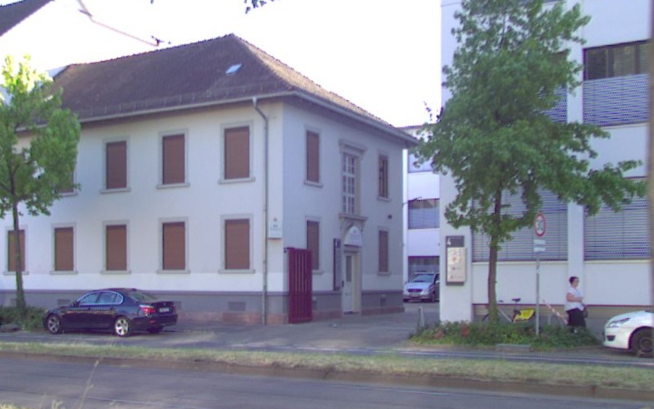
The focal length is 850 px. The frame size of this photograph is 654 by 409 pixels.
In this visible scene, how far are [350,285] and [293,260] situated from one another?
19.8 feet

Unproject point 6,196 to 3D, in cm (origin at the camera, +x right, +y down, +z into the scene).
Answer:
(-1196, -35, 3041)

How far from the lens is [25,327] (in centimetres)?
2781

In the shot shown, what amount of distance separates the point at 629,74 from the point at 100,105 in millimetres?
19682

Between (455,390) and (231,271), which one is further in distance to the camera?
(231,271)

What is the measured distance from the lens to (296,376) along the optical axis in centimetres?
1389

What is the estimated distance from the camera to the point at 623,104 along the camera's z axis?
2554 centimetres

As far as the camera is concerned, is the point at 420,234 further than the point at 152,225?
Yes

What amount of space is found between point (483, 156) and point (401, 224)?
19707 mm

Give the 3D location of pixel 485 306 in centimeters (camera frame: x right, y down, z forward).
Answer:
(477, 307, 2679)

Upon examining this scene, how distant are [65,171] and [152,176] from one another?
15.8 feet

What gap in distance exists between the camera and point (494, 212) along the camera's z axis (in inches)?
868

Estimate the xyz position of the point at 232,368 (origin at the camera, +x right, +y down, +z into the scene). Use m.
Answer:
(-1.63, 2.76, 14.48)

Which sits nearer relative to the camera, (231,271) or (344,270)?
(231,271)

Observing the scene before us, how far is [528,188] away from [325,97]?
12001 mm

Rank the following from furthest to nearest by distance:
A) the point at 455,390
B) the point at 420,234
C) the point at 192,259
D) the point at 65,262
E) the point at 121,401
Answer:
the point at 420,234 → the point at 65,262 → the point at 192,259 → the point at 455,390 → the point at 121,401

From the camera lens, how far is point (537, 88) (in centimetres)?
2043

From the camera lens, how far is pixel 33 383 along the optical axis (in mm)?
12860

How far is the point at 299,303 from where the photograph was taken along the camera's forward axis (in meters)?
30.2

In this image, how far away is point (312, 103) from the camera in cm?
3039

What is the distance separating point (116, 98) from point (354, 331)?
48.3ft

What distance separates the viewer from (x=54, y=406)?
10371mm

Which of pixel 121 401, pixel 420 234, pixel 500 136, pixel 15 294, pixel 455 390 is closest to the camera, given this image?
pixel 121 401
